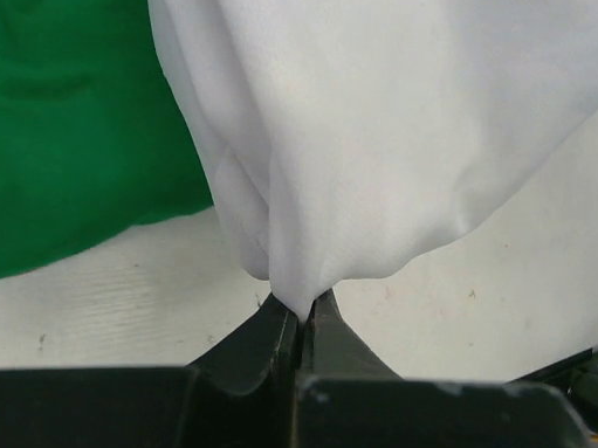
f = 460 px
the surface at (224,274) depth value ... 0.30 m
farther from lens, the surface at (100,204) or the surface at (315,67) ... the surface at (100,204)
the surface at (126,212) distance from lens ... 0.24 m
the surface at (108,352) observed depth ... 0.27 m
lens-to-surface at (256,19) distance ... 0.11 m
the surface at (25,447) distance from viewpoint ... 0.03 m
